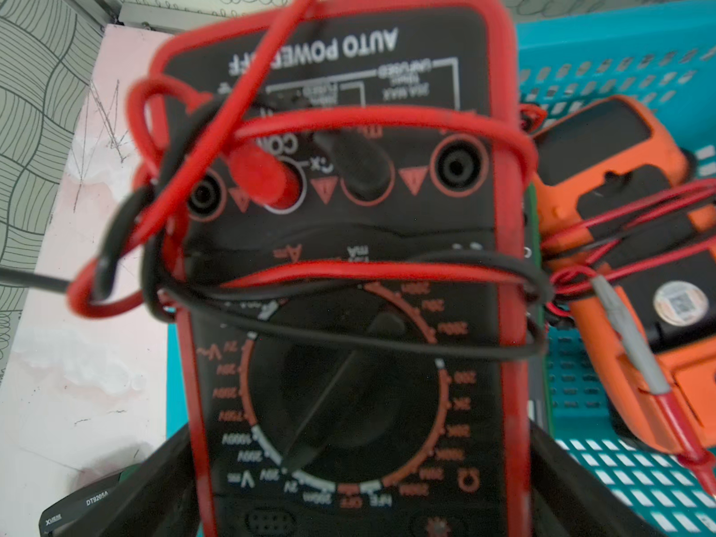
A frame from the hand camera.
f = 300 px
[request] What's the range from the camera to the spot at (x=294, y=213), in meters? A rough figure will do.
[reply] 0.07 meters
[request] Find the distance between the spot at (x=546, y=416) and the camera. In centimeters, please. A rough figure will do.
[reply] 17 centimeters
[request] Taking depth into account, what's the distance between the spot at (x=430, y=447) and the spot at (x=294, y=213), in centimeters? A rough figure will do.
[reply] 6 centimeters
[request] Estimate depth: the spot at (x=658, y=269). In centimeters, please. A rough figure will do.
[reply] 15 centimeters
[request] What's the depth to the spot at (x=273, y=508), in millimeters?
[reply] 75 millimeters
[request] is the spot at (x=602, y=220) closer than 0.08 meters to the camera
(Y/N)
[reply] N
